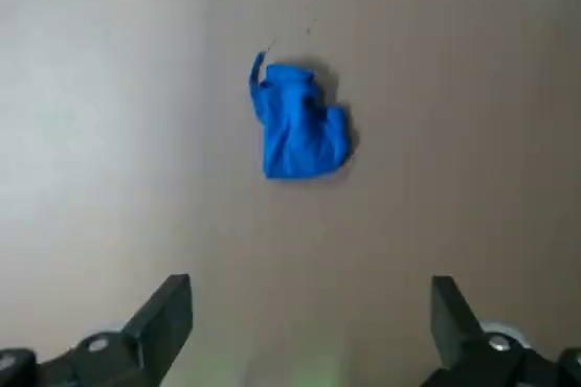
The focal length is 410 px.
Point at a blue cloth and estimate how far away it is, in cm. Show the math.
Position in the image: (306, 133)
Endpoints: (291, 66), (311, 177)
Size in the image = sqrt((311 - 291)**2 + (177 - 66)**2) = 113 px
True size ~ 14.3 cm
Distance = focal length * true size / size in the image = 410 * 14.3 / 113 = 51.9 cm
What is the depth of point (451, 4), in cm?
50.8
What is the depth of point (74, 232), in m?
0.531
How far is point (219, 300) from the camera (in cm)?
57.5
